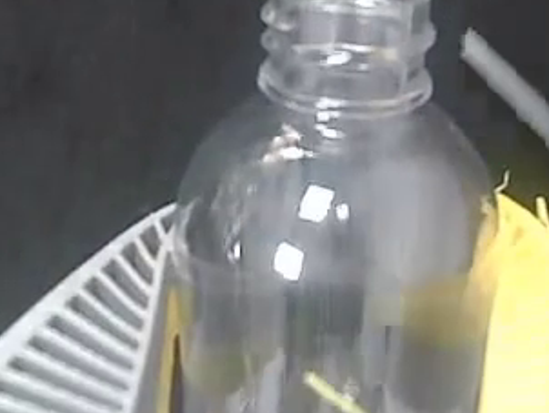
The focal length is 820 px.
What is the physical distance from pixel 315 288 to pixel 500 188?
0.104m

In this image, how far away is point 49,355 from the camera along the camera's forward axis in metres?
0.098

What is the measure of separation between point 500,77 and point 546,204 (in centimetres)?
3.2

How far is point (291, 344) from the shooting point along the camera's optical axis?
10.4 cm

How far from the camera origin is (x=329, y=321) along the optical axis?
0.103 metres

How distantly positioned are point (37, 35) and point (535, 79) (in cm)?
12.1

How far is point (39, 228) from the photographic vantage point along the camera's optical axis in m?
0.204

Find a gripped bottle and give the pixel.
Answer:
(322,266)

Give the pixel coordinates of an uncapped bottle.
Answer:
(342, 102)

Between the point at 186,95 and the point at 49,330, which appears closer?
the point at 49,330

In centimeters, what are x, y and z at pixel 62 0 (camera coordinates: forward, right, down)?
(20.1, -5.2, -5.0)

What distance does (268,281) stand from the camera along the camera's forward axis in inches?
4.04

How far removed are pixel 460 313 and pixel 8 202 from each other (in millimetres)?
133

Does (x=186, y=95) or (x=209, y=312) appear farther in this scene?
(x=186, y=95)

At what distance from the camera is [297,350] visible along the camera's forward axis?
10.4 cm

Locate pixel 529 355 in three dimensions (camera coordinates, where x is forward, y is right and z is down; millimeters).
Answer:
(99, 30, 18)

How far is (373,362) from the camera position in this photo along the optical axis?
10.4 cm

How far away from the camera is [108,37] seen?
0.659ft
